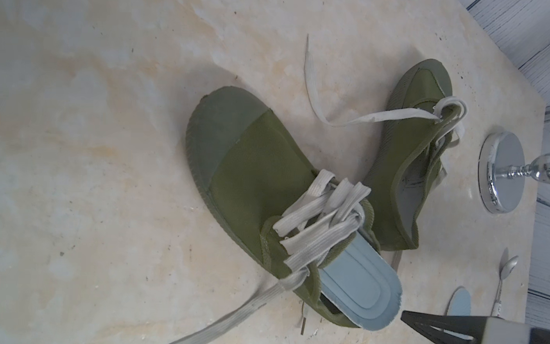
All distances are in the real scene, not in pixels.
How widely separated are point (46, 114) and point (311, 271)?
0.216 m

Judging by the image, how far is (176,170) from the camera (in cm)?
22.3

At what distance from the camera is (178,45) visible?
0.236 m

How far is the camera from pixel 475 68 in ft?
1.702

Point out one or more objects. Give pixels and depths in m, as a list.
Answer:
- olive shoe (246, 165): 0.213 m

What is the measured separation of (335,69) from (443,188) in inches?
10.49

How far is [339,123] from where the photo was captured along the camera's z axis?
1.034 ft

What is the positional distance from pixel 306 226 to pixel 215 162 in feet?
0.277

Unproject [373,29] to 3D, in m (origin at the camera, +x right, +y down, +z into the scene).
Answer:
(0.128, -0.169, 0.376)

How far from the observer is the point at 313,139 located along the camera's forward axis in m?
0.305

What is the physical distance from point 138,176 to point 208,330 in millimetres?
140

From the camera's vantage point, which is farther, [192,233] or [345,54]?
[345,54]

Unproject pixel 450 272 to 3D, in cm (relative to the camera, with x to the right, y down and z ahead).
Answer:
(29.4, 16.0, 43.6)

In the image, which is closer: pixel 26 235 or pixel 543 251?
pixel 26 235

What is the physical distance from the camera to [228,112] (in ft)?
0.709

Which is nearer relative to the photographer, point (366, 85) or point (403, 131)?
point (403, 131)

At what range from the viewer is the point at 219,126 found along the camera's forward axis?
8.34 inches

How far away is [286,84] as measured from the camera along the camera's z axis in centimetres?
29.3
